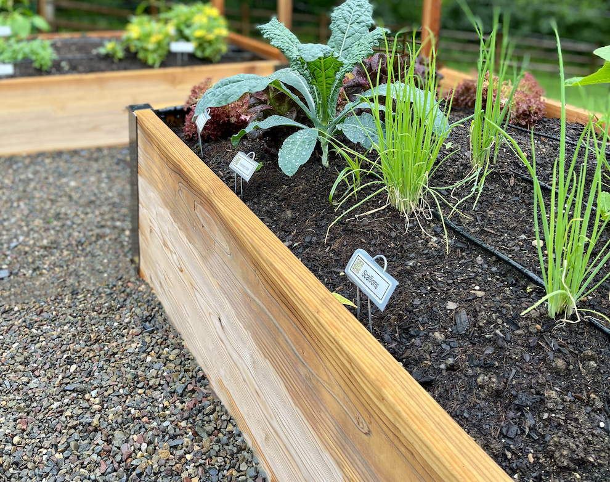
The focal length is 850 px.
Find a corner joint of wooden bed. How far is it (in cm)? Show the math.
Pixel: (135, 185)
Opposite edges: (136, 105), (136, 272)
Apparent size = 272 − 105 = 167 px
True size ≈ 39.9 cm
Distance from the camera = focal length × true size / apparent size = 850 × 39.9 / 167 = 203.1 cm
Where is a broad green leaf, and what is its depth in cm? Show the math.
Pixel: (355, 59)
Opposite edges: (328, 109), (378, 27)
Apparent size = √((378 − 328)² + (109 − 27)²) = 96 px
True size ≈ 18.1 cm
Distance from the camera = focal length × true size / apparent size = 850 × 18.1 / 96 = 160.3 cm
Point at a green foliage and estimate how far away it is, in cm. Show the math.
Pixel: (399, 140)
Opposite edges: (388, 203), (414, 43)
Apparent size = √((414 − 388)² + (203 − 43)²) = 162 px
True size ≈ 28.0 cm
Distance from the camera = focal length × true size / apparent size = 850 × 28.0 / 162 = 146.9 cm
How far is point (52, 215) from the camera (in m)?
2.372
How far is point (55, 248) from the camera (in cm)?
219.1
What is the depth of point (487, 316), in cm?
132.9
